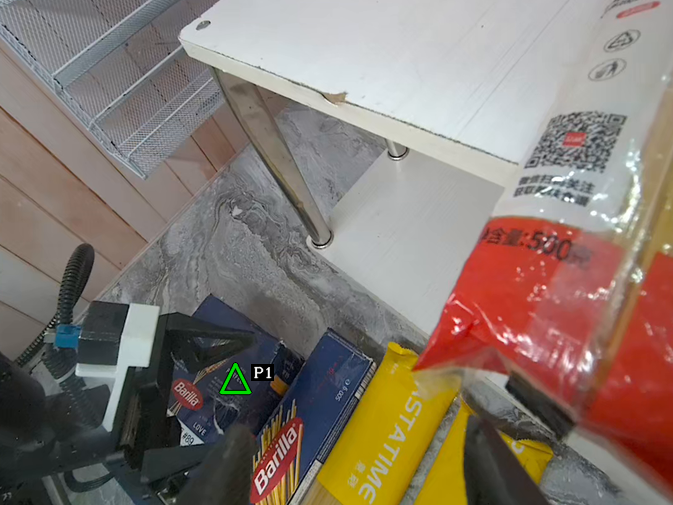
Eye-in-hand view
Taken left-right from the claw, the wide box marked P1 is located 4.7 inches left.
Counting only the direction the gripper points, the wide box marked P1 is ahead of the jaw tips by 10.4 inches.
